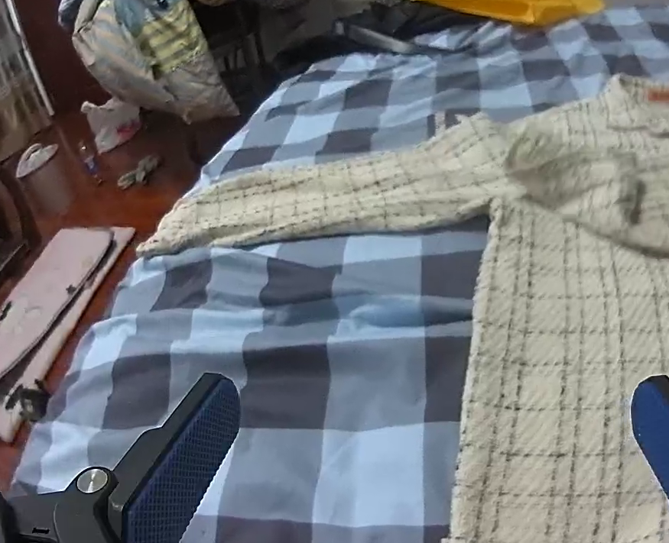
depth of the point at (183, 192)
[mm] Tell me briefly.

That's 1692 mm.

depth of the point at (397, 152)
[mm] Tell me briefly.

That's 595 mm.

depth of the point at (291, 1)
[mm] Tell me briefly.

That's 1534 mm.

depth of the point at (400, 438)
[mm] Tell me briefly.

That's 321 mm.

